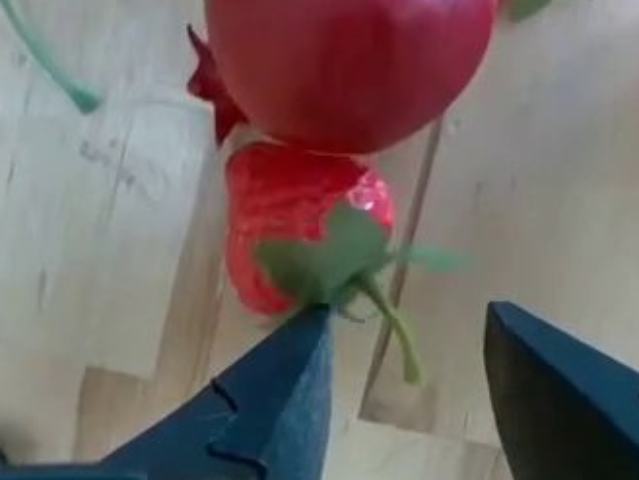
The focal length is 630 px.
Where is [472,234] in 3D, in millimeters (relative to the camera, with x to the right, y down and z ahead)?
(33, -1, 134)

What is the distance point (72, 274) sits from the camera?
13.0 cm

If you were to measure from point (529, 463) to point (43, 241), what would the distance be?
98 millimetres

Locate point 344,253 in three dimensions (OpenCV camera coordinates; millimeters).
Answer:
(4, 2, 105)

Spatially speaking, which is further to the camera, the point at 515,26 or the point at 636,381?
the point at 515,26

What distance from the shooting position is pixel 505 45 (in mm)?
131

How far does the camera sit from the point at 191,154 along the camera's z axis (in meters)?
0.129

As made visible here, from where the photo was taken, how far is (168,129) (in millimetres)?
128

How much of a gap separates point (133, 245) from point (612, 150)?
103mm

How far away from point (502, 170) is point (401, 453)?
0.065 metres

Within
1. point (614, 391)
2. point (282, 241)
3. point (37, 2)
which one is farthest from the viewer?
point (37, 2)

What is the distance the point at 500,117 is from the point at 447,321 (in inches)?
1.77

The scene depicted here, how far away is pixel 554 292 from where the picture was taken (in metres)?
0.136

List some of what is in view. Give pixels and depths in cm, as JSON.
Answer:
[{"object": "large dark-red round fruit", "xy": [350, 2], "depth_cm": 8.2}, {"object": "strawberry", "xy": [303, 243], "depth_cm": 10.3}]

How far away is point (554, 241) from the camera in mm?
135

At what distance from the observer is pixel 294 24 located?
8.6cm

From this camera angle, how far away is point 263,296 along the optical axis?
0.361 feet

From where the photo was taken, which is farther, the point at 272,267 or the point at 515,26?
the point at 515,26
